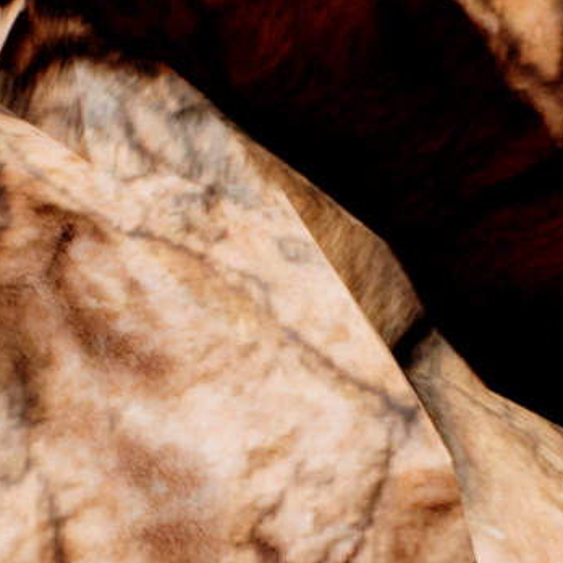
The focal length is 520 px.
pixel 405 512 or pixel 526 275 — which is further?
pixel 526 275

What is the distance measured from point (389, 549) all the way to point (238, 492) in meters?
1.08

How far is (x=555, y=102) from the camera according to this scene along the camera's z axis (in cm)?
454

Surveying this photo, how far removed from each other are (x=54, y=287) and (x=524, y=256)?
4.65 m

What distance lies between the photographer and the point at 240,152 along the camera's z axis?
4.65 m

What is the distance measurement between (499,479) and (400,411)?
6.29ft

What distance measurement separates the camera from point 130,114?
468 cm

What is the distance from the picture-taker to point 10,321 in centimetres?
330

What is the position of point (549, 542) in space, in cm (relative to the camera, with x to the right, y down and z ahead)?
(232, 227, 425)

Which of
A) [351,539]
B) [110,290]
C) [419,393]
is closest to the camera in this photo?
[351,539]

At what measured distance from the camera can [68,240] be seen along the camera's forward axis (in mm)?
3821

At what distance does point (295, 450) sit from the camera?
3349 millimetres

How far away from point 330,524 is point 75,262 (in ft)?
8.33

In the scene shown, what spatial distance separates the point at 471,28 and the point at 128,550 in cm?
461

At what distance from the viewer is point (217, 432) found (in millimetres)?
3356

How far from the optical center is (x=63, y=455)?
3300 mm

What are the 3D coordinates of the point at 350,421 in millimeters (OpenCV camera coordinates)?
(462, 959, 3398)

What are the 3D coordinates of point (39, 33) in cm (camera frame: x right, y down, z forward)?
(-217, -215, 500)

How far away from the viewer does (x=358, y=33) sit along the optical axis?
4514 millimetres

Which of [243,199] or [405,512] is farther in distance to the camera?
[243,199]

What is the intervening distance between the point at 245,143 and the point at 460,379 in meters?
3.44

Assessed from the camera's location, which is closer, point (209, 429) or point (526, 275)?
point (209, 429)

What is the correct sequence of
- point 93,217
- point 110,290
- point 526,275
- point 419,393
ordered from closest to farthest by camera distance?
point 110,290 → point 93,217 → point 419,393 → point 526,275
